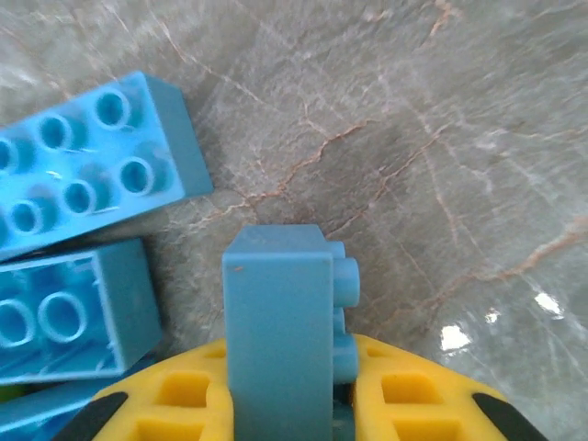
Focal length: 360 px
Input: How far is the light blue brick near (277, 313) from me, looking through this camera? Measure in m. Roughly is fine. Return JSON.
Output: {"result_m": 0.06}
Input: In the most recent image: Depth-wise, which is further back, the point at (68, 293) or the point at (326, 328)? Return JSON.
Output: {"result": "point at (68, 293)"}
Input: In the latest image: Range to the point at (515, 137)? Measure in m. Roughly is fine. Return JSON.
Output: {"result_m": 0.09}
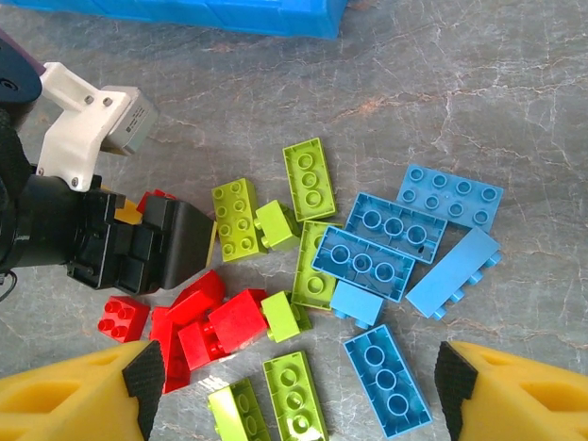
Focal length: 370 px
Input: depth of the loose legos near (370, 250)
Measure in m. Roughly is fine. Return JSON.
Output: {"result_m": 0.26}
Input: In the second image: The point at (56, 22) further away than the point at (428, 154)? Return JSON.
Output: {"result": true}
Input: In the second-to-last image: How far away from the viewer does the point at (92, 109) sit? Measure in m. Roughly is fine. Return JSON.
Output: {"result_m": 0.08}
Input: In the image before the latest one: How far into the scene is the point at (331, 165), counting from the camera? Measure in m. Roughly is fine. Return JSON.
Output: {"result_m": 0.10}
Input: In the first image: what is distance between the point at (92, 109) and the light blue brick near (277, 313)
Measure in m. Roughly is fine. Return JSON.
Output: {"result_m": 0.06}
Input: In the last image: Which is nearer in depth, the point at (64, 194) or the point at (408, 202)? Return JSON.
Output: {"result": "point at (64, 194)"}
